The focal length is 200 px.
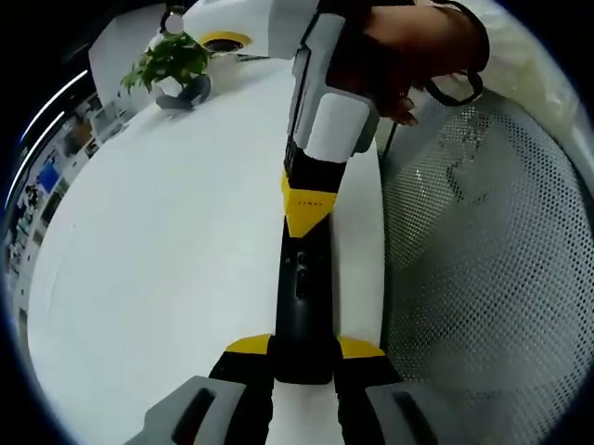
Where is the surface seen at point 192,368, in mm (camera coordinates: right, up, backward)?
(-88, -102, -107)

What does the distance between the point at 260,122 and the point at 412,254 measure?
0.958 ft

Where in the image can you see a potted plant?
(176, 65)

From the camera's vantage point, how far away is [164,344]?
0.374ft

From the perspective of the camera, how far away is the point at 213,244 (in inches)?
6.42

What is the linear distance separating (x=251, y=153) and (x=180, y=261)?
158mm

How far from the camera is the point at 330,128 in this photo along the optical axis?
0.07 m

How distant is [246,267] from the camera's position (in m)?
0.15

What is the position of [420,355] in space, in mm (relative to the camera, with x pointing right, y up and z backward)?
(87, -90, -110)

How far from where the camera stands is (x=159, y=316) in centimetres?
12.6

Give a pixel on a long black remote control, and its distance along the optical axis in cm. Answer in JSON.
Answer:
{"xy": [302, 278], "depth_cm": 13.4}

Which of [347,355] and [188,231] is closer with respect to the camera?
[347,355]

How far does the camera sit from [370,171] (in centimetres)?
20.6

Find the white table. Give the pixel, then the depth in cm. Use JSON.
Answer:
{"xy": [167, 241], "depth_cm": 16.5}

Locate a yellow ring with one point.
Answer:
(225, 35)

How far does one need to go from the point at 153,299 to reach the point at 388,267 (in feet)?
0.71

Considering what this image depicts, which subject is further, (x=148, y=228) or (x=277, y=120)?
(x=277, y=120)

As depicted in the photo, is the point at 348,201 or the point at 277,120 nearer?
the point at 348,201

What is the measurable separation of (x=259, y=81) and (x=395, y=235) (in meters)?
0.61

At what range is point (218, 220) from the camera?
17.7cm

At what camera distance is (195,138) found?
27.1cm
